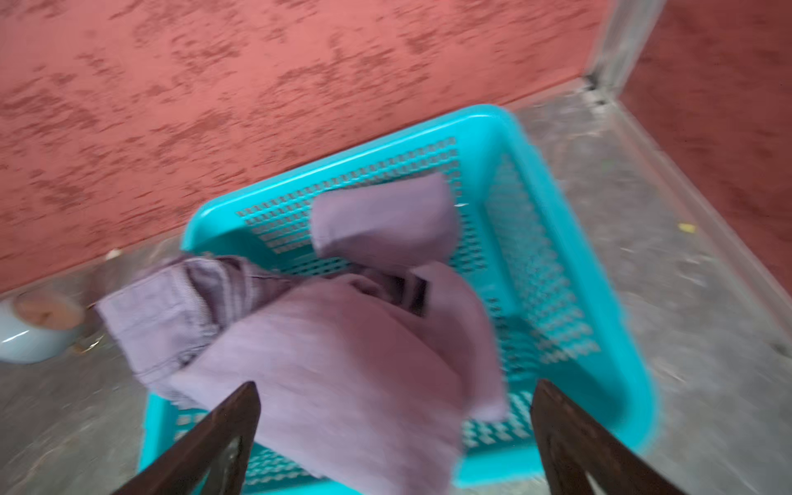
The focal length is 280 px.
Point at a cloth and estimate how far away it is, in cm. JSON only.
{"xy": [361, 396], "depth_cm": 15.0}
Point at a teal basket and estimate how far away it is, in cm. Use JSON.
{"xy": [524, 256], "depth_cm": 25.1}
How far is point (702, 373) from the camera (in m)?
0.227
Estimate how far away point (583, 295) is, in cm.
18.2
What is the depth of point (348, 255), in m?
0.309
